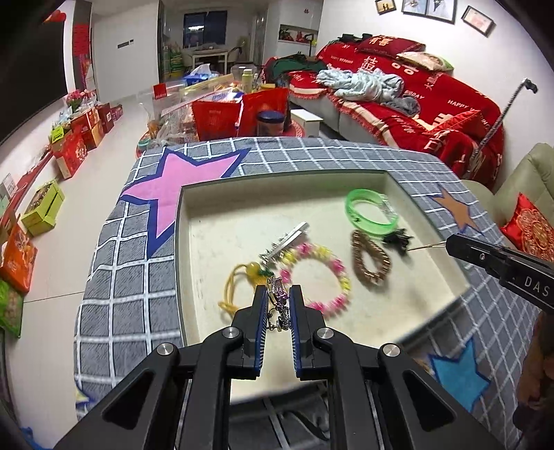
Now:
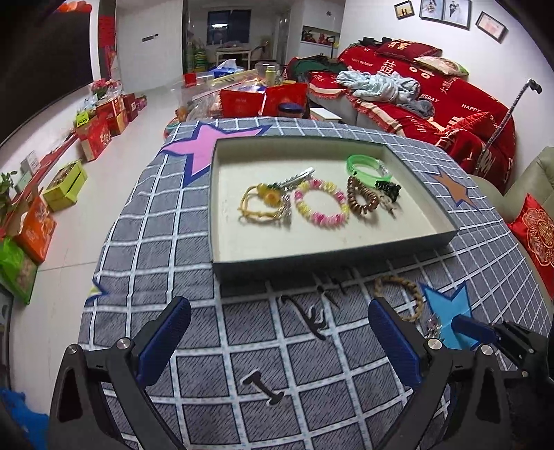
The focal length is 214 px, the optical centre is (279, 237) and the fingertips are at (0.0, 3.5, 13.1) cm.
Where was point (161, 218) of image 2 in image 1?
[129, 307]
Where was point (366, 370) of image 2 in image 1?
out of view
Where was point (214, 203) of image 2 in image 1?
[185, 285]
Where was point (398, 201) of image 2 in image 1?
[408, 252]
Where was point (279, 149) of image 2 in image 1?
[261, 190]
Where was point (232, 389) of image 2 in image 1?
out of view
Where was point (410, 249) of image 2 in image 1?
[425, 325]
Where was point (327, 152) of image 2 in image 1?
[321, 188]
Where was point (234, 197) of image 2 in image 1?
[210, 272]
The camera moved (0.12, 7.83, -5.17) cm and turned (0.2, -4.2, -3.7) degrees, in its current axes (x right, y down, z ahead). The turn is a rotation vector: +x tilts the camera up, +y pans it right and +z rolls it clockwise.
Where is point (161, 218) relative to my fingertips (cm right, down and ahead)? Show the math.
Match in image 1: (129, 307)
Lens distortion: too large to triangulate
Depth by eye ≈ 21.6 cm
Right of the camera ≈ -13.3 cm
Down from the camera ≈ -2.1 cm
From the fingertips = (right, down, depth) − fingertips = (-13.3, -2.1, 21.6) − (0.0, 3.5, 13.1) = (-13.3, -5.6, 8.5) cm
Between the fingers? no
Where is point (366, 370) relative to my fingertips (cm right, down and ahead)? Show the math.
Match in image 1: out of view, so can't triangulate
Depth by eye ≈ 13.5 cm
Right of the camera ≈ 6.9 cm
Down from the camera ≈ 10.6 cm
From the fingertips = (right, down, depth) − fingertips = (6.9, 10.6, 13.5) − (0.0, 3.5, 13.1) = (6.9, 7.1, 0.4) cm
Between the fingers? no
